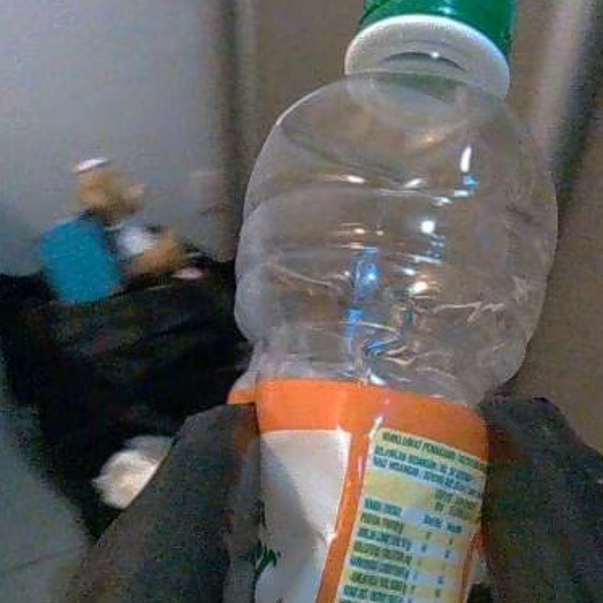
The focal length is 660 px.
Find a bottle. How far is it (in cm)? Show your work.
Position in the image: (400, 231)
Edge pixels: (254, 360), (518, 367)
Size in pixels = sqrt((518 - 254)^2 + (367 - 360)^2) = 264 px
Actual size: about 4.1 cm
Depth = focal length * actual size / size in pixels = 660 * 4.1 / 264 = 10.2 cm
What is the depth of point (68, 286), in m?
0.921
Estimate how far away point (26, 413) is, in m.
0.977
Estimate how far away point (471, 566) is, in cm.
9.4
